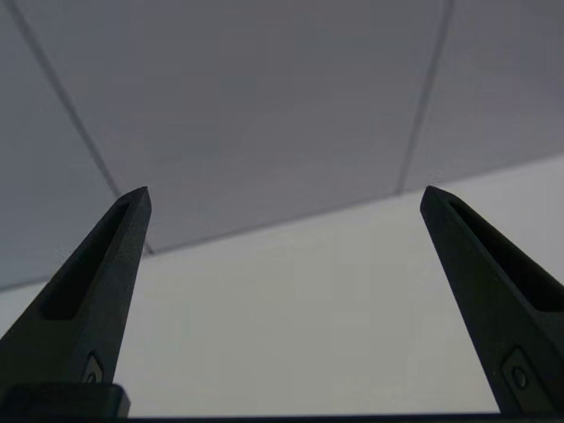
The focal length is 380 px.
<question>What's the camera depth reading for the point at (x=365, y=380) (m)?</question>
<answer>Somewhere near 0.452 m.</answer>
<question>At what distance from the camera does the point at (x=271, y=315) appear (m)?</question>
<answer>It's 0.513 m away.</answer>
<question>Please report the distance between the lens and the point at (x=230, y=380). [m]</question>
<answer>Estimated at 0.460 m.</answer>
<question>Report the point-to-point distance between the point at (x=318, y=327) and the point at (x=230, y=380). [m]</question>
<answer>That's roughly 0.130 m.</answer>
